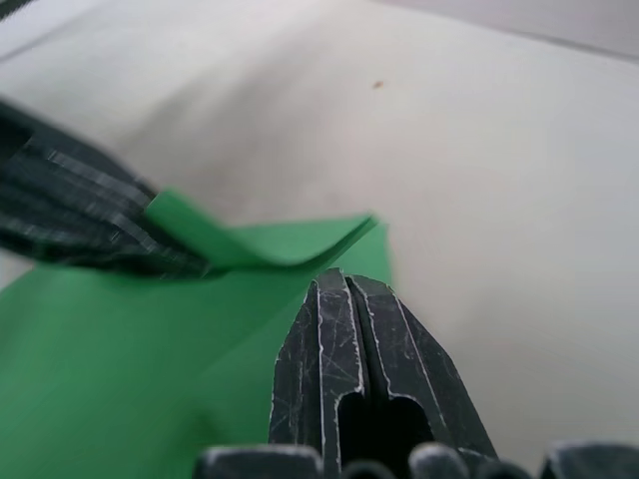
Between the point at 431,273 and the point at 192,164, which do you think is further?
the point at 192,164

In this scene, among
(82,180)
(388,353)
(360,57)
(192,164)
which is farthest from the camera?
(360,57)

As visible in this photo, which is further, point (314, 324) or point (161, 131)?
point (161, 131)

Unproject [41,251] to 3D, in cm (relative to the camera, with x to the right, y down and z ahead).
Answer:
(-6.9, 0.4, 9.5)

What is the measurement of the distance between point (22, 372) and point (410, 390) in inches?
4.33

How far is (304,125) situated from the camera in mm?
153

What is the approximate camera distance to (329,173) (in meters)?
0.14

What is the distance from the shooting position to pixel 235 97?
0.17 m

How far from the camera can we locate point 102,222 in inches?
3.84

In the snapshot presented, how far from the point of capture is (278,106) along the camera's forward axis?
161 mm

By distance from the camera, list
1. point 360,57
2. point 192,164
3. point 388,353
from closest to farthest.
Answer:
point 388,353, point 192,164, point 360,57

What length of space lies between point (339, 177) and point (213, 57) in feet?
0.35

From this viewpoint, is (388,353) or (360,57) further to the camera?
(360,57)

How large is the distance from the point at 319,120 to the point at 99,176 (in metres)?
0.08

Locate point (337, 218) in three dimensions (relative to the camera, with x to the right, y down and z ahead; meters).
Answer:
(0.006, -0.006, 0.124)

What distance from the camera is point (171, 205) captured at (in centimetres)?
10.3

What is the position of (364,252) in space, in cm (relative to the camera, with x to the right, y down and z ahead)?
(1.3, 0.5, 11.4)

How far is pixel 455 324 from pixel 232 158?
0.10m

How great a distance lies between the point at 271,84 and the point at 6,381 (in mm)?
142

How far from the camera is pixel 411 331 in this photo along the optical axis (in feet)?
0.23

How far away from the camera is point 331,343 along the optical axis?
6.5 centimetres

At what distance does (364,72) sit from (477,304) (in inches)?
4.54

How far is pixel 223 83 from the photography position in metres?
0.18
